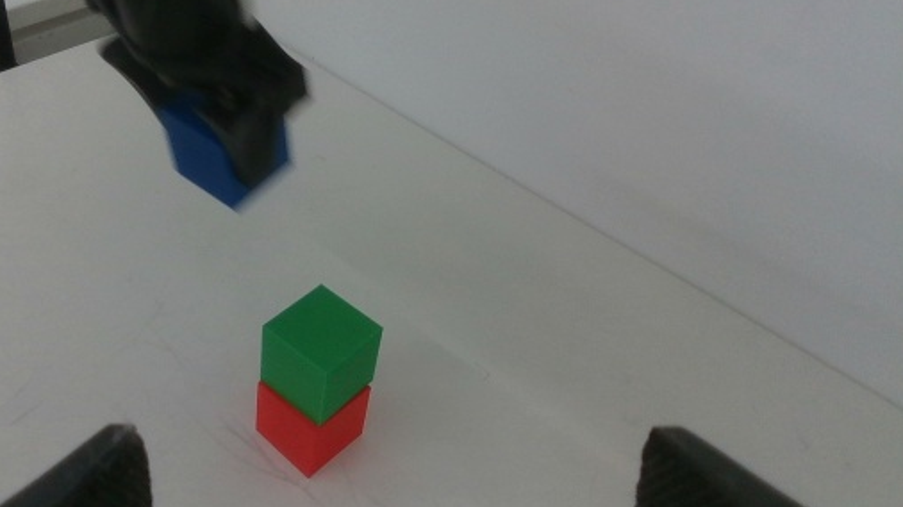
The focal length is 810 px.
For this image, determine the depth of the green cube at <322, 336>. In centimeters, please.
46.0 centimeters.

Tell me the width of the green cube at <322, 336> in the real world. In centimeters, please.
I'd say 6.8 centimeters.

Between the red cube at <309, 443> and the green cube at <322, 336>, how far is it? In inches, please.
approx 3.1 inches

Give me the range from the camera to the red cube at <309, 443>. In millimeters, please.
I'd say 495 millimeters.

